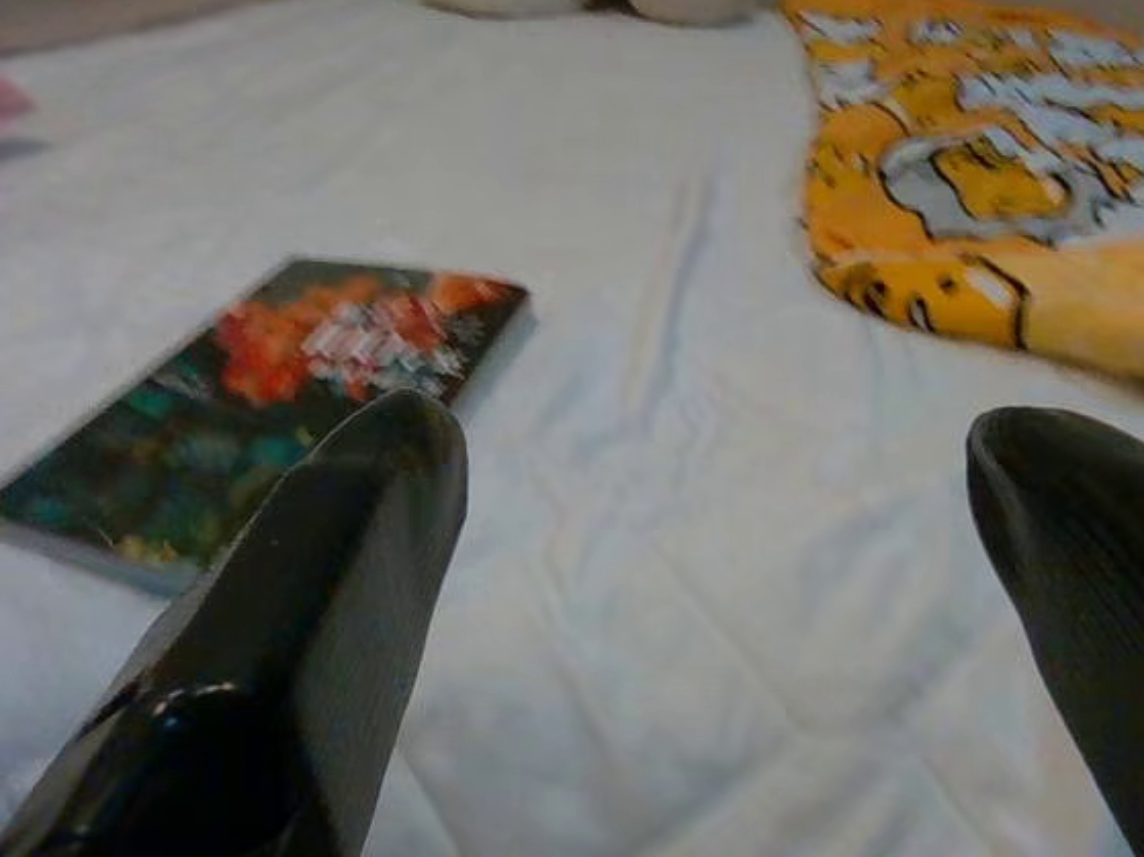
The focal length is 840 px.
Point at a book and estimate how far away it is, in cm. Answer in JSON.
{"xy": [144, 498], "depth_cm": 31.1}
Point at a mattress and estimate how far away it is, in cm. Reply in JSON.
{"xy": [725, 626], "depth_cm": 28.4}
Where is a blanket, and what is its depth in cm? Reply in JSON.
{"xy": [1061, 187], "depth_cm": 60.4}
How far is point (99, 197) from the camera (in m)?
0.547
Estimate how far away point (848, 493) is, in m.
0.327
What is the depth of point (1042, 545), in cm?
8.4
